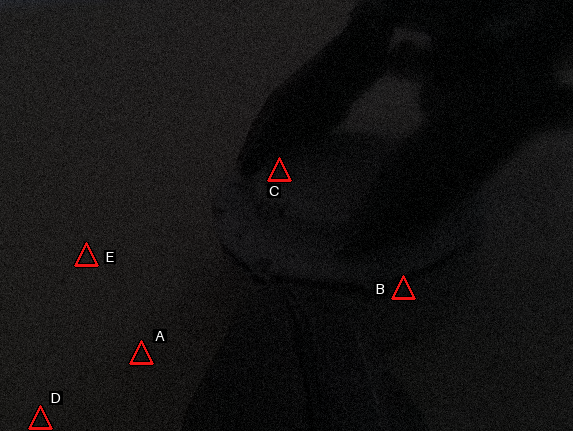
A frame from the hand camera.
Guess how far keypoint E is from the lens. 24.0 centimeters
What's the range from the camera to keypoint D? 16.9 centimeters
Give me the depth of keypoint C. 18.9 centimeters
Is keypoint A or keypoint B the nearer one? keypoint B
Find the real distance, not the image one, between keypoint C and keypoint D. 12.2 centimeters
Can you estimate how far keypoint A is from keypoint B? 10.0 centimeters
